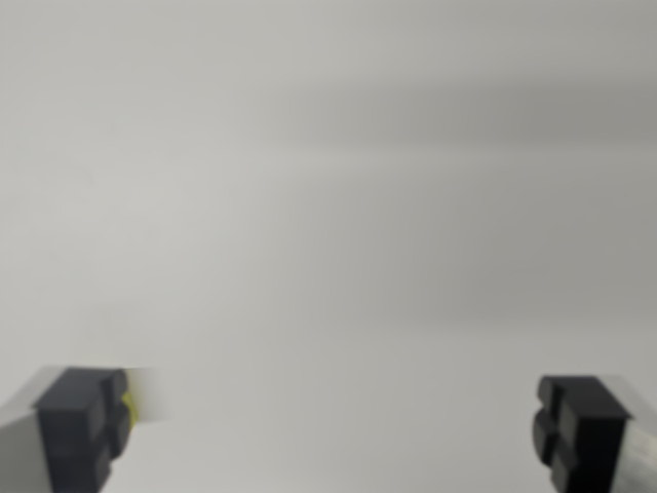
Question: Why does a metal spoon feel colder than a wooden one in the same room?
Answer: Metal conducts heat away from your hand faster.

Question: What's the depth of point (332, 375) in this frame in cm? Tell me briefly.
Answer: Roughly 47.7 centimeters from the viewpoint.

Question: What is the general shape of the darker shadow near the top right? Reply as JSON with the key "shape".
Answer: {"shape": "horizontal band"}

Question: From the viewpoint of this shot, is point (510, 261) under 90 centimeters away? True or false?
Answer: True.

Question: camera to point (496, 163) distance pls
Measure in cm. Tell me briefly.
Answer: Somewhere near 44.5 centimeters.

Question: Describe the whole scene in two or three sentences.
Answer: A plain, pale grey surface fills most of the view, with soft shadows across its right side. Two dark gripper fingers reach in from the bottom corners. A sliver of something yellow-green peeks out beside the left finger.

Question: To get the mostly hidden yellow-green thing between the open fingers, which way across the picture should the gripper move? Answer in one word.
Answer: Left

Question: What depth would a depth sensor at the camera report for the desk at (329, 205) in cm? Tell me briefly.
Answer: 44.7 centimeters or so.

